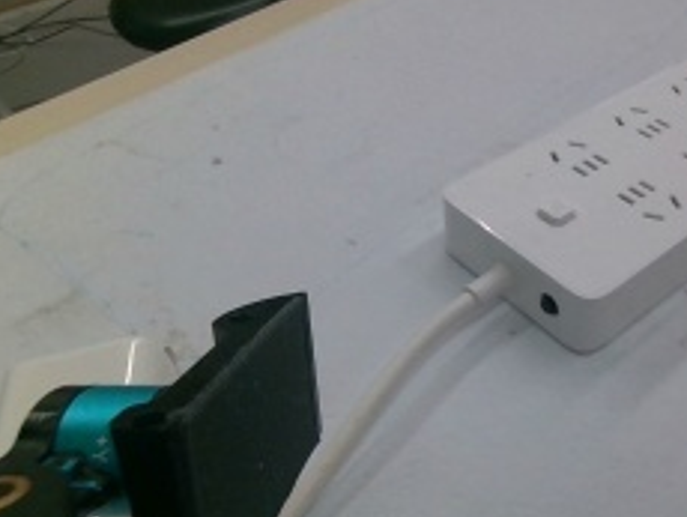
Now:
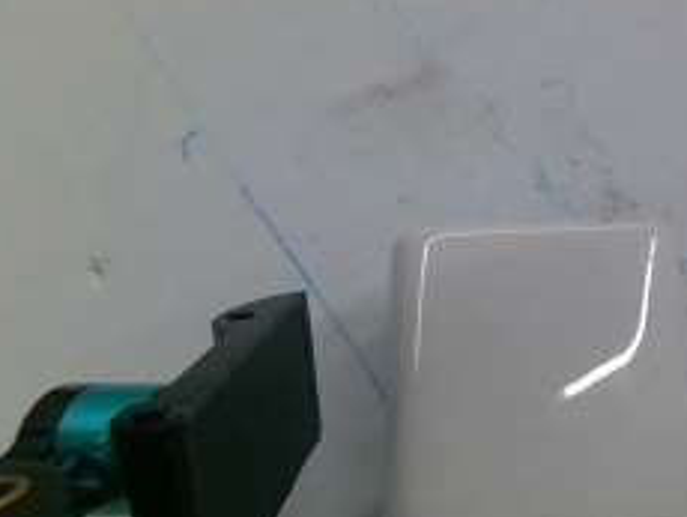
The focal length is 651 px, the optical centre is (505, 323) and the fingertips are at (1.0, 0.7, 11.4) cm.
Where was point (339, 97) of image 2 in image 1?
[17, 318]
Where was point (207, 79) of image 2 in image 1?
out of view
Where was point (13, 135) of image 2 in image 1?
out of view
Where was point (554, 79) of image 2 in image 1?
[148, 282]
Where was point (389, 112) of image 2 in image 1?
[47, 319]
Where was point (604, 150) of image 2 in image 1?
[172, 312]
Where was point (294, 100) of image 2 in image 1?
out of view
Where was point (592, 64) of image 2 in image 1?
[173, 268]
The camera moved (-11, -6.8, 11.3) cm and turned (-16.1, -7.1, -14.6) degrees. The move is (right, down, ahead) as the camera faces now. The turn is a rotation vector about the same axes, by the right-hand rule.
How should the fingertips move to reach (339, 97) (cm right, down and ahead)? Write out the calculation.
Match in image 1: (17, 318)
Lens distortion: small
Corrected for the turn = (17, 318) rotated by (16.1, 7.1, 14.6) degrees = (145, 25)
Shift in x = 145 - 339 = -194 px
Pixels from centre = 145 - 505 = -360 px
Depth = (focal length × move right - pixels from centre × move ahead) / shift = (651 × (-11) - (-360) × 11.3) / (-194) = (-7161 - (-4068)) / (-194) = -3093 / (-194) = 15.9 cm
Right of the camera = (x - centre x) × depth / focal length = (339 - 505) × 15.9 / 651 = -4.1 cm
Down from the camera = (y - centre y) × depth / focal length = (97 - 323) × 15.9 / 651 = -5.5 cm
From the fingertips = (right, down, depth) - fingertips = (-4.1, -5.5, 15.9) - (1.0, 0.7, 11.4) = (-5.1, -6.2, 4.5) cm
If I closed now, would that point be between the fingertips? no
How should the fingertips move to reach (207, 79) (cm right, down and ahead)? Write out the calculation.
Match in image 1: out of view, so can't triangulate
Depth ≈ 15.2 cm
Right of the camera = (x - centre x) × depth / focal length = (207 - 505) × 15.2 / 651 = -7.0 cm
Down from the camera = (y - centre y) × depth / focal length = (79 - 323) × 15.2 / 651 = -5.7 cm
From the fingertips = (right, down, depth) - fingertips = (-7.0, -5.7, 15.2) - (1.0, 0.7, 11.4) = (-8.0, -6.4, 3.8) cm
If I closed now, would that point be between the fingertips? no
